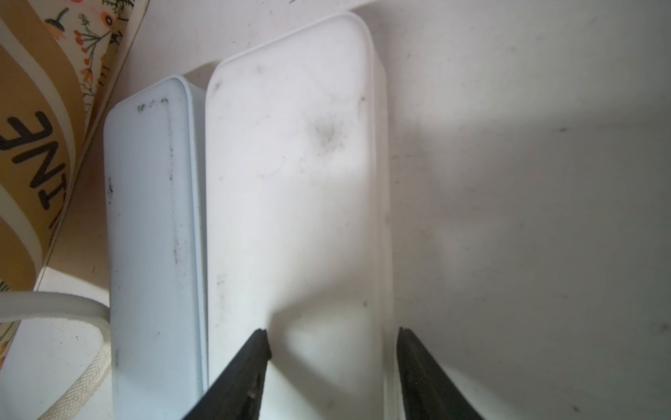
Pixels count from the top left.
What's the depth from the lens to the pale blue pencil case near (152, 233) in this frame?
14.1cm
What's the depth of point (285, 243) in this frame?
10.0cm
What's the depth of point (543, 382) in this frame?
8.7cm
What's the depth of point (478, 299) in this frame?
9.6cm
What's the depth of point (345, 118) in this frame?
9.1cm
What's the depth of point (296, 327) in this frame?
9.6cm
